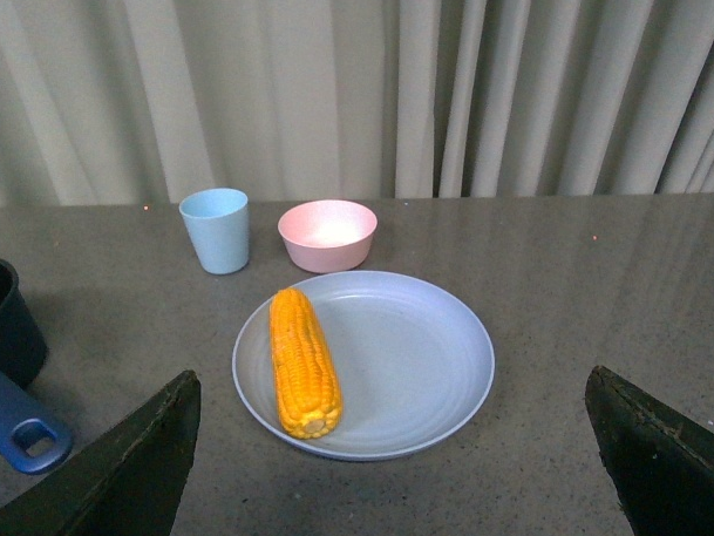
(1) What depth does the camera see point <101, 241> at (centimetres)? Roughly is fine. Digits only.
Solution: 61
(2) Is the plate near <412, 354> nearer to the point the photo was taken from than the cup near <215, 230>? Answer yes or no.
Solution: yes
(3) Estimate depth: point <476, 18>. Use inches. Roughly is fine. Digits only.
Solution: 22
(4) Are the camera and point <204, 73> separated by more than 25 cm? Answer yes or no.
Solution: yes
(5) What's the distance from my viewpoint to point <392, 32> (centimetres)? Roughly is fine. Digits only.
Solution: 61
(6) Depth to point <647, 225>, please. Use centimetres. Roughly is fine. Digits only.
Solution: 64
